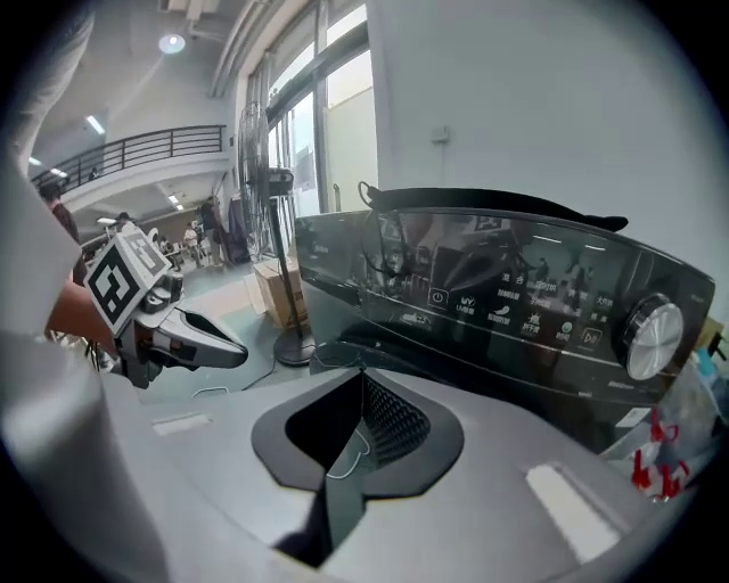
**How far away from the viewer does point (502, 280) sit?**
roughly 10.4 cm

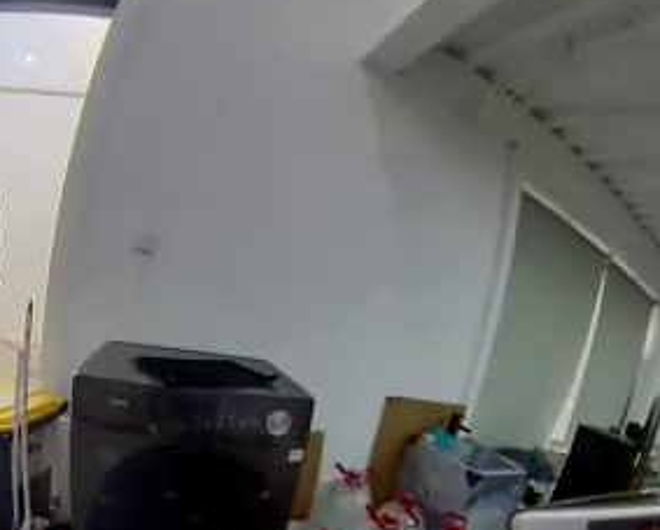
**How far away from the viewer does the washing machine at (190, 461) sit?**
roughly 67.4 cm

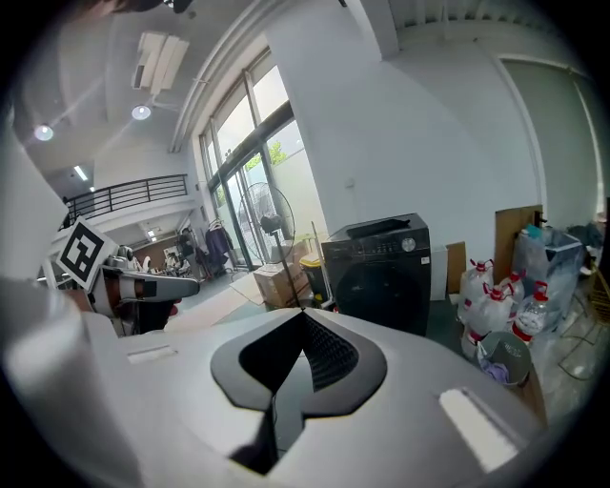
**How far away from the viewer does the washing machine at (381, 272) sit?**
roughly 70.2 cm

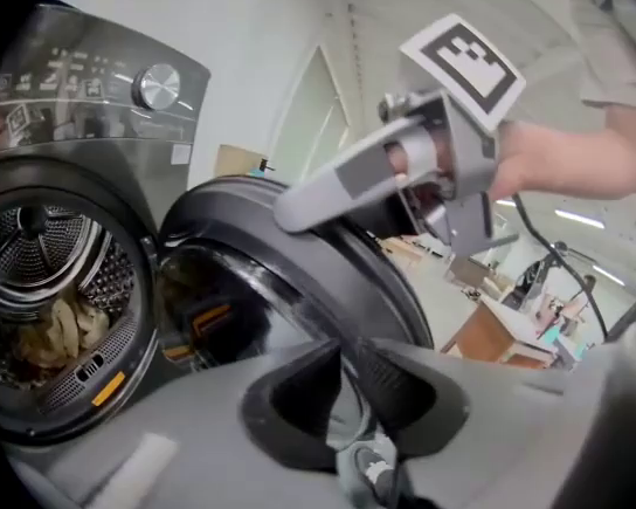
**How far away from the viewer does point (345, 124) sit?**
roughly 404.3 cm

